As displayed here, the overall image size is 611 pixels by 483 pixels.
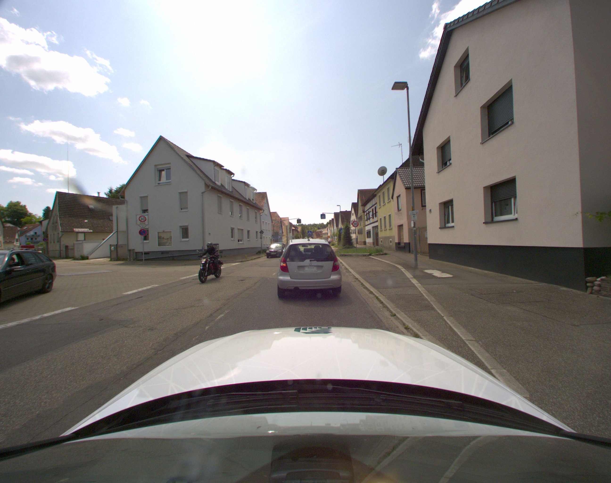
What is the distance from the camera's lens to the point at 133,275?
1104 cm

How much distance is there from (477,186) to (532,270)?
3576mm

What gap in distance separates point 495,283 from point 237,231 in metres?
24.6

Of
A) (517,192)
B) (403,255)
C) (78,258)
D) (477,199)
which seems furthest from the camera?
(78,258)

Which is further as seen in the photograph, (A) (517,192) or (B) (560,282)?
(A) (517,192)

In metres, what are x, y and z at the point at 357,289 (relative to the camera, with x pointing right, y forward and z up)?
(1.46, 7.06, -1.50)

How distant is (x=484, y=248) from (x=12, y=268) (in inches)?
555

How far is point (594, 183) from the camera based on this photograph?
498 centimetres

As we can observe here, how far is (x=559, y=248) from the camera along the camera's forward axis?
17.9 ft

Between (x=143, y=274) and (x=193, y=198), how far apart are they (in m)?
10.4

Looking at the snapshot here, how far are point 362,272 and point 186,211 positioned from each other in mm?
17125

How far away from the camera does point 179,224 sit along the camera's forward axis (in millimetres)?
20549

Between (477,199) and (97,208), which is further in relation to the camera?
(97,208)

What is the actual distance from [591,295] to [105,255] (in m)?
38.7

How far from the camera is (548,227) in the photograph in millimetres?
5704

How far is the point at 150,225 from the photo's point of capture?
21337 millimetres

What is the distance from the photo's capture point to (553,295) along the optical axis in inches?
191

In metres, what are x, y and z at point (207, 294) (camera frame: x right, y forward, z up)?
(-3.03, 6.75, -1.58)

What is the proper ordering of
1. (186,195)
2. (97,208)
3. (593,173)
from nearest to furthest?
(593,173)
(186,195)
(97,208)

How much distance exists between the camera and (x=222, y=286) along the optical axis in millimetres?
7843

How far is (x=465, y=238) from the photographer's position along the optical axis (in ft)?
30.8

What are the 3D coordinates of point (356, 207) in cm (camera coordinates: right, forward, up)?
(1168, 5696, 802)

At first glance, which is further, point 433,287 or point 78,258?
point 78,258
